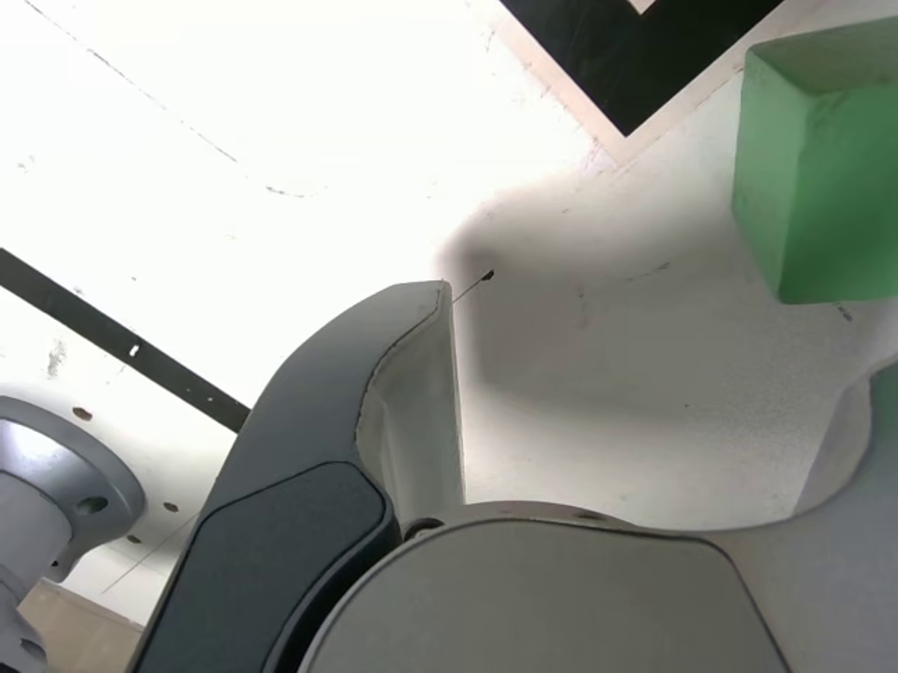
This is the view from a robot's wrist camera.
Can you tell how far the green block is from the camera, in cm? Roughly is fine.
9 cm
